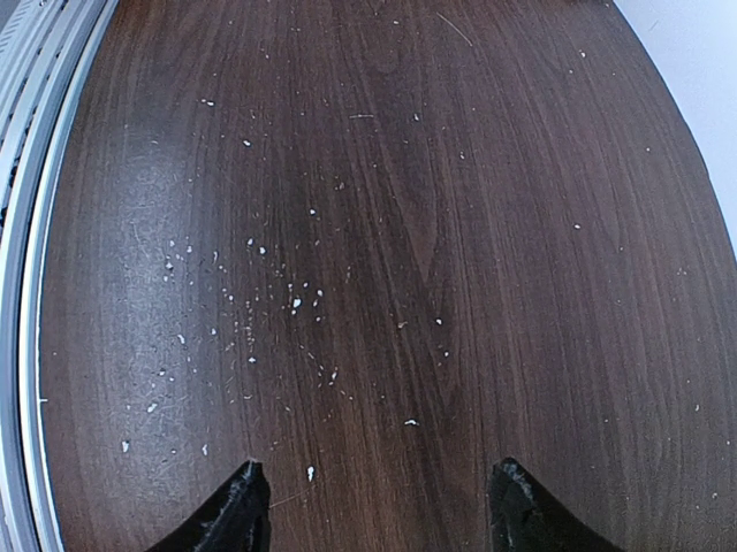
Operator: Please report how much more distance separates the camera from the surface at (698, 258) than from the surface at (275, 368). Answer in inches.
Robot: Around 3.9 inches.
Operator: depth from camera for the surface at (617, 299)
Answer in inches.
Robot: Around 11.1 inches.
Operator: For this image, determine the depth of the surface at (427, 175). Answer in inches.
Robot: Around 10.9 inches.
